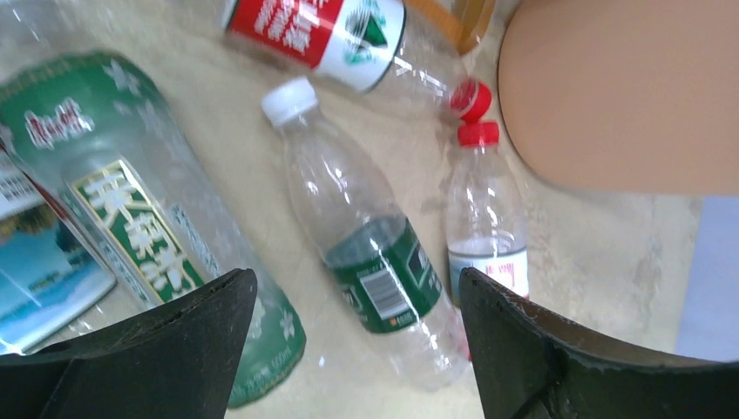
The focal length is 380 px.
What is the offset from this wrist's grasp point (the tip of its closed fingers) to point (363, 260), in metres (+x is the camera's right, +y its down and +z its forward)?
(0.001, 0.005, 0.080)

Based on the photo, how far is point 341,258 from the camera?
234 mm

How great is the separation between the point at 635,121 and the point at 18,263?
1.138 ft

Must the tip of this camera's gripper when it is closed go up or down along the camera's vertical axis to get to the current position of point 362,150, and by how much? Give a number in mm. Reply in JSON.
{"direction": "up", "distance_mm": 63}

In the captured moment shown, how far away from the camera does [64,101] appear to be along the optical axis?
141 mm

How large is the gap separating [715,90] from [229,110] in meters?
0.286

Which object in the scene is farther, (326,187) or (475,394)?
(475,394)

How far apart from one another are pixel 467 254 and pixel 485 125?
10.0cm

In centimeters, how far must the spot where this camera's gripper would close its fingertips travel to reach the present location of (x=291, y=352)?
8.1

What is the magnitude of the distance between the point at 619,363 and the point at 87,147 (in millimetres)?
183

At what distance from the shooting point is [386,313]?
237 mm

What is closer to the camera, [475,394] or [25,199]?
[25,199]

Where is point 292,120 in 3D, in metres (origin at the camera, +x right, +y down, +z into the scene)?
(-0.047, -0.054, 0.216)

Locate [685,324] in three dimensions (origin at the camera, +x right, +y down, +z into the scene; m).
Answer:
(0.517, 0.184, 0.617)

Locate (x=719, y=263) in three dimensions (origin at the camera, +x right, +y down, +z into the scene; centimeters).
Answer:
(56.5, 8.1, 60.9)

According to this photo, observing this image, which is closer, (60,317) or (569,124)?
(60,317)

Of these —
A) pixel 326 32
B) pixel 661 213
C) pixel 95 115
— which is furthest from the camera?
pixel 661 213

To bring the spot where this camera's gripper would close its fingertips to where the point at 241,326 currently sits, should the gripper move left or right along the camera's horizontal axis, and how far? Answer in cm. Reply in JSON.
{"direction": "left", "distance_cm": 4.0}

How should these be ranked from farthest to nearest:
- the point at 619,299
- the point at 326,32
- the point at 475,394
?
the point at 619,299
the point at 475,394
the point at 326,32

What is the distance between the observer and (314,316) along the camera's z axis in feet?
0.888

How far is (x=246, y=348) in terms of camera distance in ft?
0.598

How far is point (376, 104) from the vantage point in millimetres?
286

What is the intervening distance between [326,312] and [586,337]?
217mm

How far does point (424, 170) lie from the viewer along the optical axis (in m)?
0.315

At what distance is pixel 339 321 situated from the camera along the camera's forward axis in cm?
28.1

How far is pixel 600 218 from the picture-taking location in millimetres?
463
